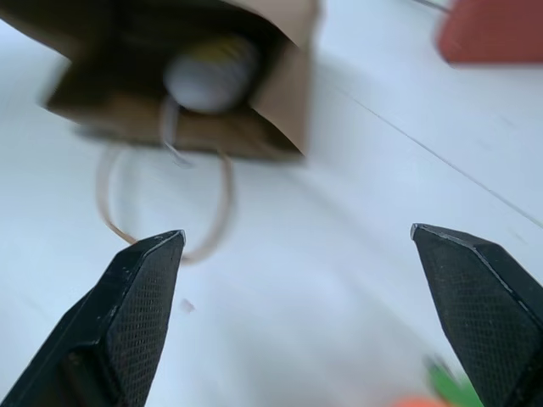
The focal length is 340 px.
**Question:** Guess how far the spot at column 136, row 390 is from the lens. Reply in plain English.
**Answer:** Along the camera's viewing axis, the spot at column 136, row 390 is 6.8 centimeters out.

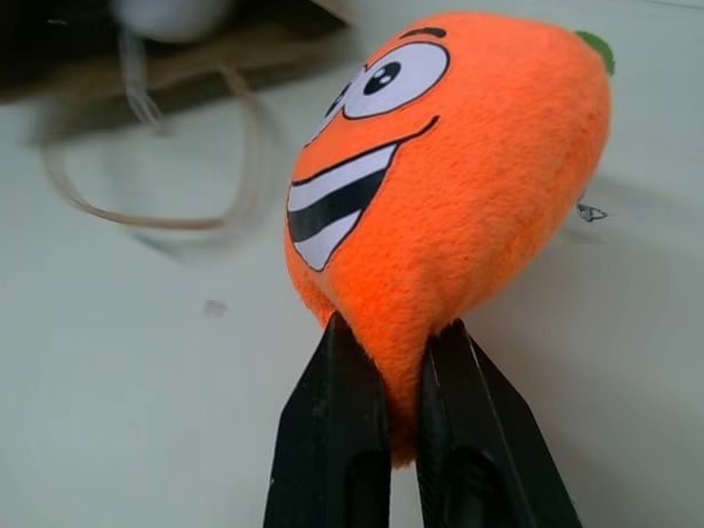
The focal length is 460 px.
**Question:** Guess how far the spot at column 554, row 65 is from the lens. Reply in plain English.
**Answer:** Along the camera's viewing axis, the spot at column 554, row 65 is 8.4 centimeters out.

